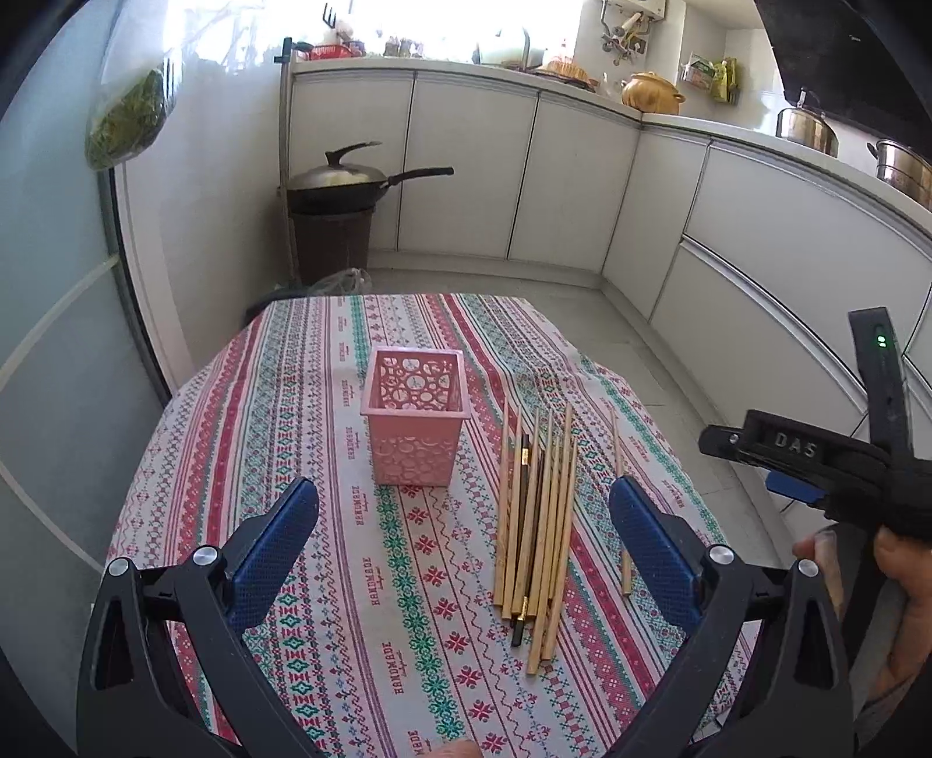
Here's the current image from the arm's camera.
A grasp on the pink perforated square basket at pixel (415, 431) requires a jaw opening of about 2.9 inches.
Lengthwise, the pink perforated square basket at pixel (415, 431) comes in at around 4.7 inches.
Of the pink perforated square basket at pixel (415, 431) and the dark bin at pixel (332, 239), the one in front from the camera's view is the pink perforated square basket.
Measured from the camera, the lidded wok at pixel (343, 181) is 30.2 inches away.
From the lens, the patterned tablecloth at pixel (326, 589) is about 8.8 inches away.
